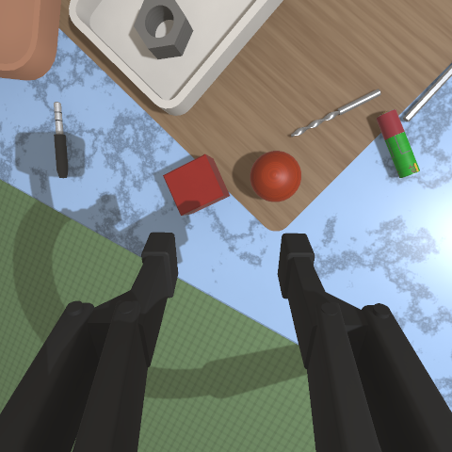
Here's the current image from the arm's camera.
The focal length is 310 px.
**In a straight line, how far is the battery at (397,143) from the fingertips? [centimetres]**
Roughly 17.5 cm.

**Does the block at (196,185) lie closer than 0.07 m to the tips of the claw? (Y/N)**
N

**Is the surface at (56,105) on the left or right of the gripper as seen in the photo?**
That's left.

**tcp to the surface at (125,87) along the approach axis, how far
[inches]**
Close to 7.7 in.

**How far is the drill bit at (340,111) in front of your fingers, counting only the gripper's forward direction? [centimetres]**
14.7 cm in the pointing direction.

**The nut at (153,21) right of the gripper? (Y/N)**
N

